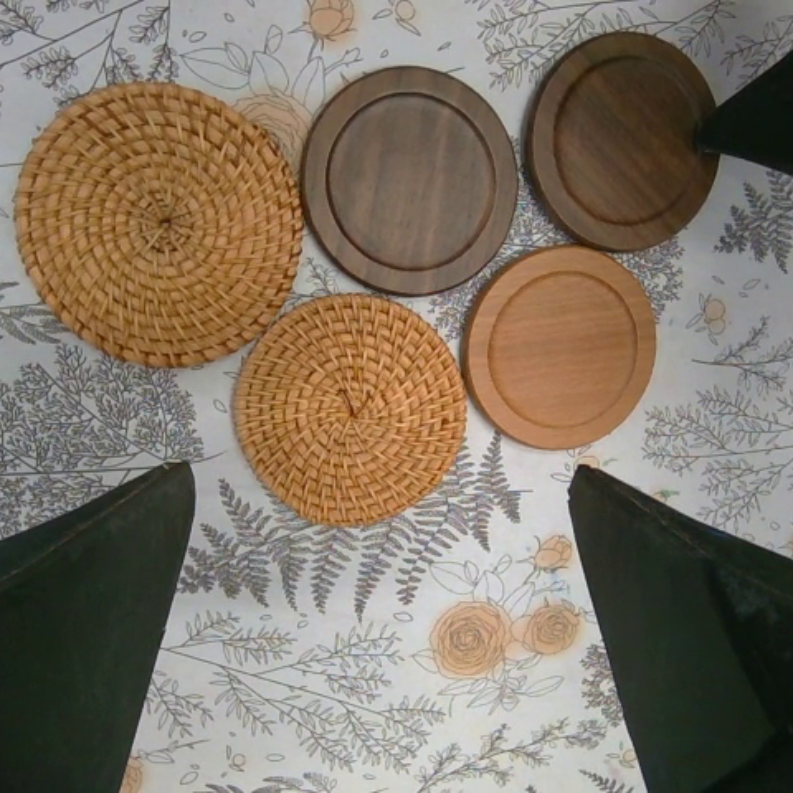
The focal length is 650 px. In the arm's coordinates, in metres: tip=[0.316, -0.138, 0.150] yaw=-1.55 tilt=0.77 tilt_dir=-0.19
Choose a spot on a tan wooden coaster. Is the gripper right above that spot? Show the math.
Tan wooden coaster: pixel (560, 329)
Going straight down, the gripper lands at: (325, 407)
Offset right in the image: about 0.103 m
Offset up in the image: about 0.033 m
Image right, in the arm's axes = (cos(yaw), sin(yaw)) = (cos(-1.55), sin(-1.55)) = (0.021, -1.000)
Image up, in the arm's axes = (-sin(yaw), cos(yaw)) = (1.000, 0.021)
Move = offset right * image right + offset up * image up = 0.103 * (0.021, -1.000) + 0.033 * (1.000, 0.021) = (0.035, -0.102) m
Goal = tip + move = (0.316, -0.138) + (0.035, -0.102) = (0.351, -0.240) m
Length of the move = sqrt(0.035^2 + (-0.102)^2) = 0.108 m
Lined up (within 0.02 m)? 0.108 >= 0.02, so no
